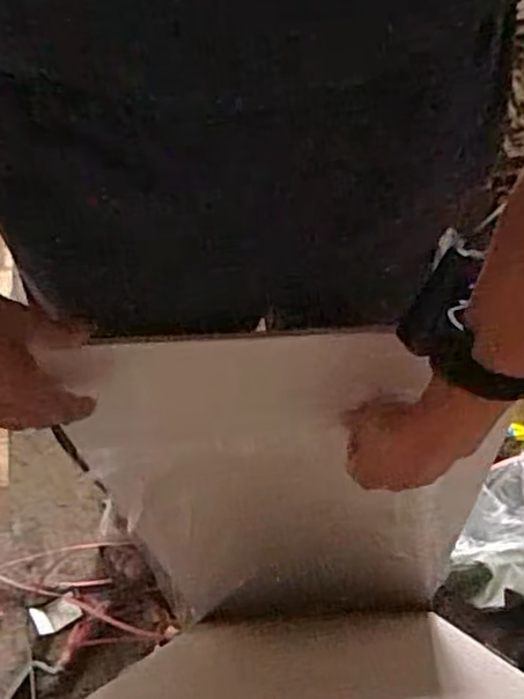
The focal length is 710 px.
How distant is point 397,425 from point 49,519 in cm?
99.3

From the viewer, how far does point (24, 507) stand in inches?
52.69

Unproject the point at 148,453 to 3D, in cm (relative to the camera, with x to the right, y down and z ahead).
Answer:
(-10.5, 10.3, 67.8)

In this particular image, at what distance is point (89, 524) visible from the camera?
51.73 inches

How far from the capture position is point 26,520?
1.328 meters

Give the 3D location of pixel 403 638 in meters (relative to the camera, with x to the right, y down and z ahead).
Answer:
(0.222, 0.457, 1.040)

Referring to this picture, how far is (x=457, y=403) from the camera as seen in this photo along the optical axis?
462 mm

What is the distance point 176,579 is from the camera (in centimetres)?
97.0

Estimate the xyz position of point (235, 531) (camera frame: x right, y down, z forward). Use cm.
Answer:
(-3.2, 22.3, 83.7)

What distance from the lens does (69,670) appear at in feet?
3.828

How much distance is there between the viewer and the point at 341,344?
0.543 meters

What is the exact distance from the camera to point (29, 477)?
1367mm

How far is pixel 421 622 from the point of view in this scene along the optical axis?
106.0cm
